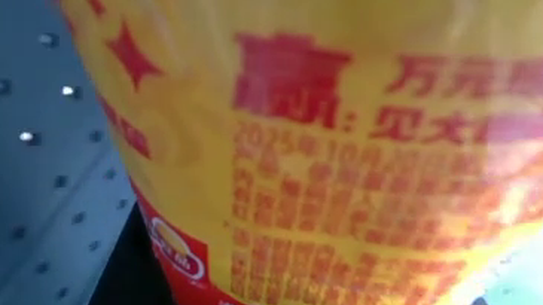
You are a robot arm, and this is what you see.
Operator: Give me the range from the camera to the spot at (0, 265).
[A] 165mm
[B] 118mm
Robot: [A] 165mm
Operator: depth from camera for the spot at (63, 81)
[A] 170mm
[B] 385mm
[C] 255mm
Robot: [A] 170mm
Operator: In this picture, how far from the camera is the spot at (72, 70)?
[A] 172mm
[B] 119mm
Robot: [A] 172mm
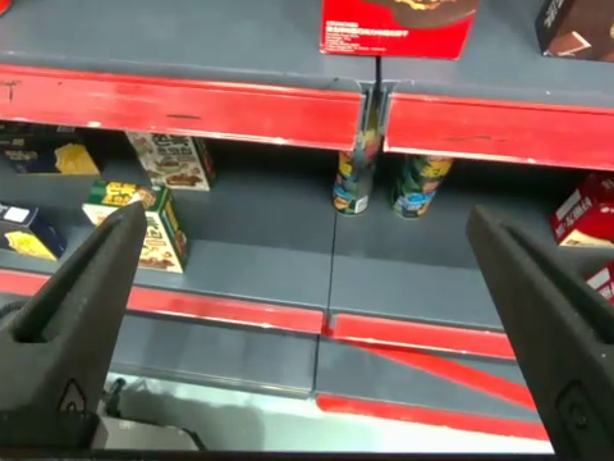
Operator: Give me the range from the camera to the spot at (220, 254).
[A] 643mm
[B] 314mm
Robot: [A] 643mm
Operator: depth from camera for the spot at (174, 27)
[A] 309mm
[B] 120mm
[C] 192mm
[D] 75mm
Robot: [A] 309mm
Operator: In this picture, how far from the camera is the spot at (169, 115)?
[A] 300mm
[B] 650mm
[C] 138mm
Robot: [A] 300mm
